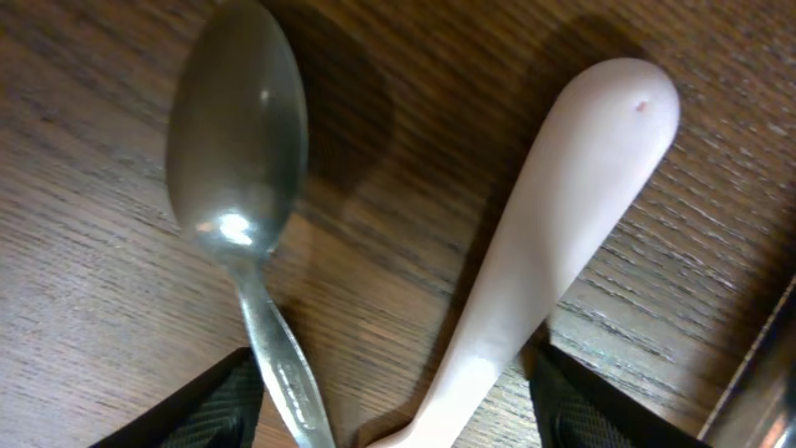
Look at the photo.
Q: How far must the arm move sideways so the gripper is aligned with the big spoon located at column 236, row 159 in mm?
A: 24 mm left.
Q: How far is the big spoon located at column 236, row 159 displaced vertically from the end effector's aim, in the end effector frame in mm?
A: 54 mm up.
